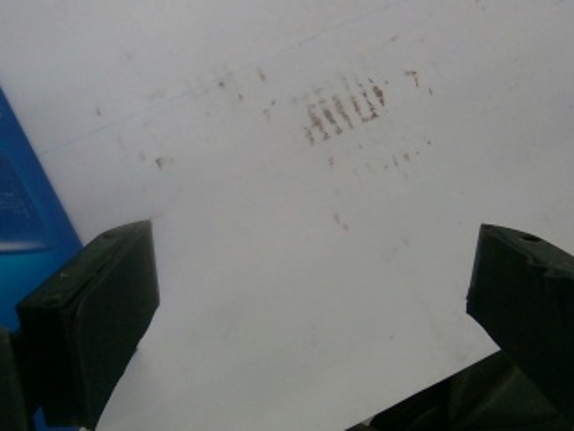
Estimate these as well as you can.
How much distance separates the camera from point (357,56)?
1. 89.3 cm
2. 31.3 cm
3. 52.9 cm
2
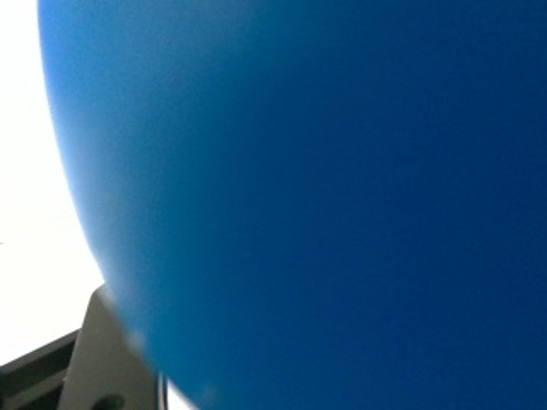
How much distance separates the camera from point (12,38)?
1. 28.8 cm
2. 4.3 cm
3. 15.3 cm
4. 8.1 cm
1
